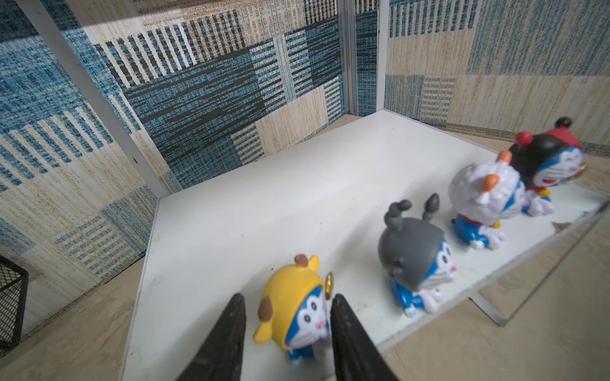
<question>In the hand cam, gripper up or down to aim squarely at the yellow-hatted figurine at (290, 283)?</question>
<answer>up</answer>
